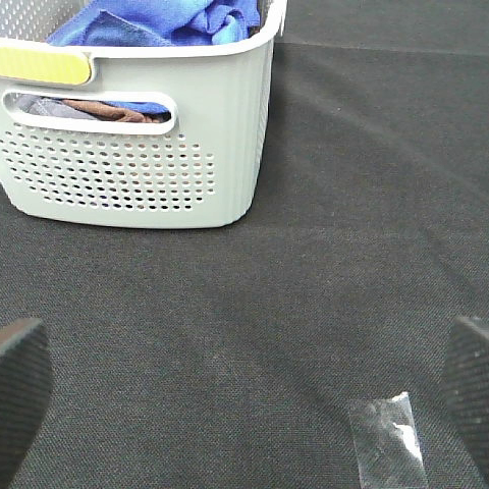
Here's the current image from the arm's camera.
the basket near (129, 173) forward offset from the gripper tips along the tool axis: 28.8 cm
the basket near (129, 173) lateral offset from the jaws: 9.1 cm left
